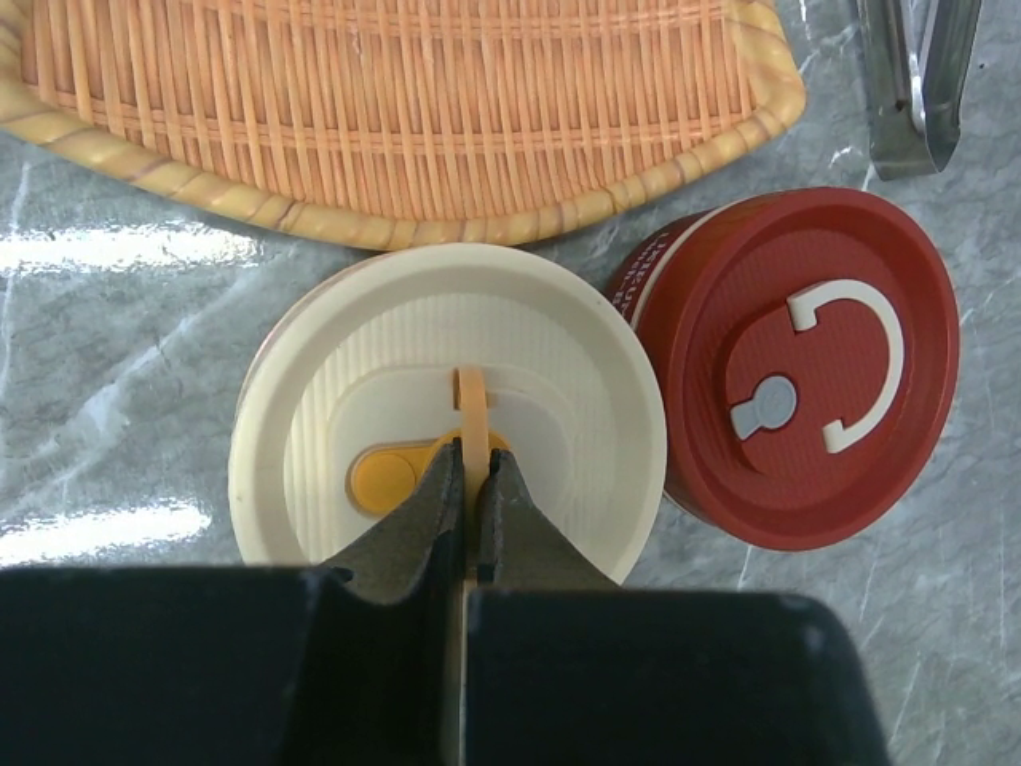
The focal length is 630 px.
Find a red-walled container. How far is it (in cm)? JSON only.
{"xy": [792, 315], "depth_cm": 18.8}
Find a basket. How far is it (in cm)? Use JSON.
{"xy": [367, 123], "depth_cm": 19.4}
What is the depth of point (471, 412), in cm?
14.8
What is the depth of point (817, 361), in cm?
19.4
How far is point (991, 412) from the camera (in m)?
0.31
